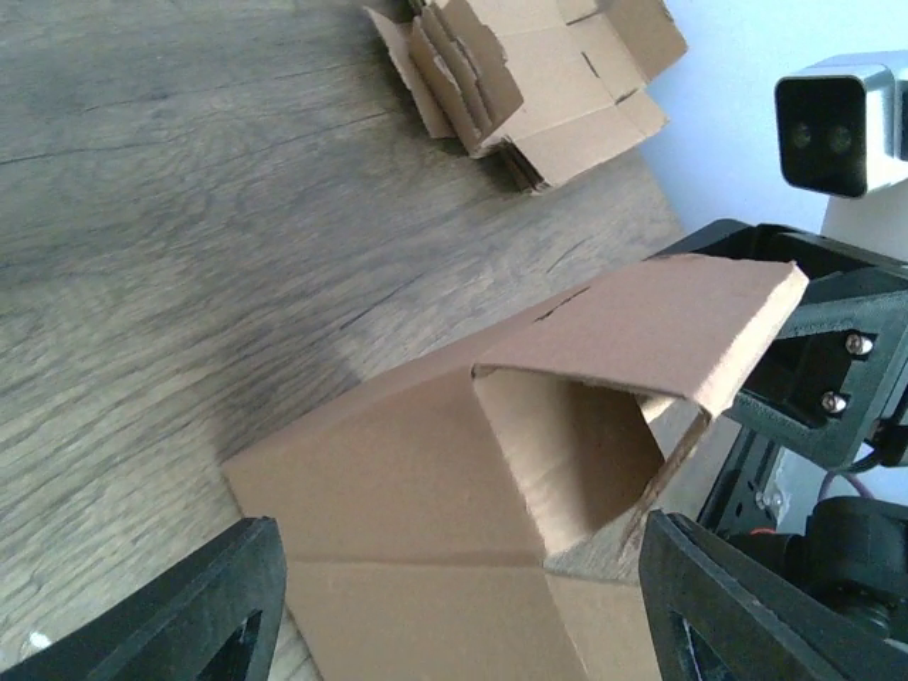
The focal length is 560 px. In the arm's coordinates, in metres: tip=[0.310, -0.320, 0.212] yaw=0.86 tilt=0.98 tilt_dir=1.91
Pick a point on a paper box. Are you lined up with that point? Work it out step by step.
Paper box: at (423, 495)
Where the gripper would land if it went straight down: (197, 557)
Gap right in the picture ≈ 0.035 m
Gap up in the picture ≈ 0.017 m
Picture right, in the arm's axes = (cos(yaw), sin(yaw)) = (cos(0.86), sin(0.86)) = (0.652, 0.758)
Picture up, in the arm's axes = (-sin(yaw), cos(yaw)) = (-0.758, 0.652)
Move = gap right × picture right + gap up × picture up = 0.035 × (0.652, 0.758) + 0.017 × (-0.758, 0.652) = (0.010, 0.038) m
Goal = tip + move = (0.310, -0.320) + (0.010, 0.038) = (0.320, -0.282) m
Distance to move = √(0.010² + 0.038²) = 0.039 m
Lined up (within 0.02 m)? 0.039 ≥ 0.02, so no
